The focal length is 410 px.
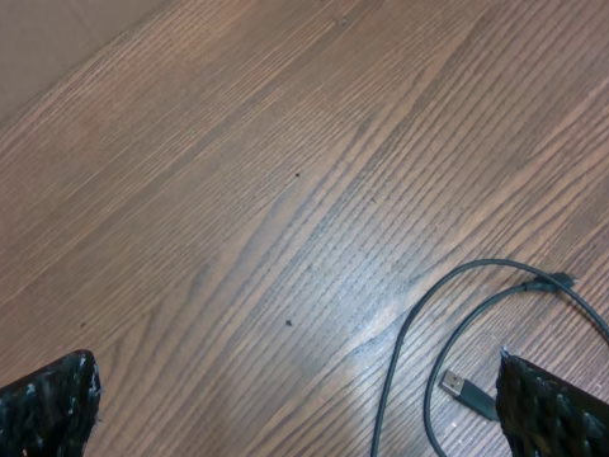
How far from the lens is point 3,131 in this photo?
0.391 meters

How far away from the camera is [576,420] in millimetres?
69

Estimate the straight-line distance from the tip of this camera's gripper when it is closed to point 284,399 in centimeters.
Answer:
20.5

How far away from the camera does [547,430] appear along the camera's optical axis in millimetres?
77

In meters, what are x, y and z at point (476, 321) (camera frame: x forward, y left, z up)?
(0.289, -0.121, -0.066)

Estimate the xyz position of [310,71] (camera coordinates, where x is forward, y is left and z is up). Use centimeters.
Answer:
(38.1, -0.5, 14.5)

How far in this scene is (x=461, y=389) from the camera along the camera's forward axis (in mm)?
274

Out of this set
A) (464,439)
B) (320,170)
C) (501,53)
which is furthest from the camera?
(501,53)

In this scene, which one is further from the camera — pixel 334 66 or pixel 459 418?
pixel 334 66

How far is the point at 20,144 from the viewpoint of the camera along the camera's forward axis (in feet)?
1.259

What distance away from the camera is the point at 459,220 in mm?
317

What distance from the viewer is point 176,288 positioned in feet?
1.042

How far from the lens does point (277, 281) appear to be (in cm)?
31.3

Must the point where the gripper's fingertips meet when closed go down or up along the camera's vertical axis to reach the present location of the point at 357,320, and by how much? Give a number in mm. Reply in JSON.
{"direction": "down", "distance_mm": 32}

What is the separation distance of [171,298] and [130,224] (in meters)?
0.077

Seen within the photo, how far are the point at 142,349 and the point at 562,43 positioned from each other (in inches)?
17.29

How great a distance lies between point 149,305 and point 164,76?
22.1cm

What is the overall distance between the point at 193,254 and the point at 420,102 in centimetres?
23.2

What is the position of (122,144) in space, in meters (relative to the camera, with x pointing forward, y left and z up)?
(0.372, 0.165, 0.076)

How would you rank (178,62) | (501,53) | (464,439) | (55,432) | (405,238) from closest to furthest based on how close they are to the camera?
(55,432)
(464,439)
(405,238)
(501,53)
(178,62)

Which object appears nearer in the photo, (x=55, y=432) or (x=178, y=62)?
(x=55, y=432)

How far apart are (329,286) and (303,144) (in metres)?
0.126

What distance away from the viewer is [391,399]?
27.6cm

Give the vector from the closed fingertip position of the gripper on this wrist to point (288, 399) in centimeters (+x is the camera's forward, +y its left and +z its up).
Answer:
(18.7, 1.0, -8.3)

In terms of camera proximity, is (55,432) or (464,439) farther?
(464,439)

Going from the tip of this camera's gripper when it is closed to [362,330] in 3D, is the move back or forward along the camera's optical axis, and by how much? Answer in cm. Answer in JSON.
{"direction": "forward", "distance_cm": 19.9}

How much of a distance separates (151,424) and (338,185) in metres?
0.223
